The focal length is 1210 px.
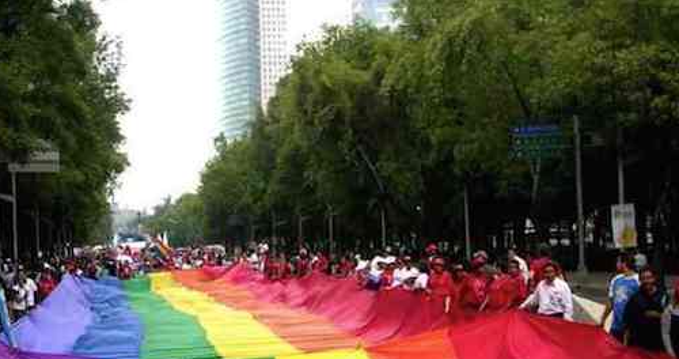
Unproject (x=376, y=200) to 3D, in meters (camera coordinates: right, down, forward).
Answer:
(1.98, 1.12, 64.20)

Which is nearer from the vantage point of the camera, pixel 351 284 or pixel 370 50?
pixel 351 284

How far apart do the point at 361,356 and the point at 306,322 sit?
38.5ft

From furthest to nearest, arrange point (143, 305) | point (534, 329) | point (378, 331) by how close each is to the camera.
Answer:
1. point (143, 305)
2. point (378, 331)
3. point (534, 329)

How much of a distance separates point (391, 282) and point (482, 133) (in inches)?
751

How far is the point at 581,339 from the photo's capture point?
1394 cm

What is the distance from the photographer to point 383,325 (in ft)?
78.1

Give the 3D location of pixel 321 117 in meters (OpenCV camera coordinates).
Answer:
(-0.89, -2.98, 58.28)

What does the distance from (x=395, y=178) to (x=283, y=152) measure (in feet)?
58.4

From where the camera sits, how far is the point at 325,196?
6777cm

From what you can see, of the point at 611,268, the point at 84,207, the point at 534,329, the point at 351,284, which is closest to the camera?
the point at 534,329

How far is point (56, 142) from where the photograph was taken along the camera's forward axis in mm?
42086

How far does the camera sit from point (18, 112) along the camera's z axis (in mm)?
33558

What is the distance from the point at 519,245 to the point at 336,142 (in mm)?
13045

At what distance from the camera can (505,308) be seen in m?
18.7

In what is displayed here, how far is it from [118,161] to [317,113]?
12.7m

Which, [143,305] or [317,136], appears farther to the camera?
[317,136]

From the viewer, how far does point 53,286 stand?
3560 cm

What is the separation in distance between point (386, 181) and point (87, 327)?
1321 inches

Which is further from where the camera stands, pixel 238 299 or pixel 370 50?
pixel 370 50

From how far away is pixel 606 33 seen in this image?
109ft

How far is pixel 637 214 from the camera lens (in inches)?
2088

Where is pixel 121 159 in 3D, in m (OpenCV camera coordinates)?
(-12.19, -1.10, 67.04)
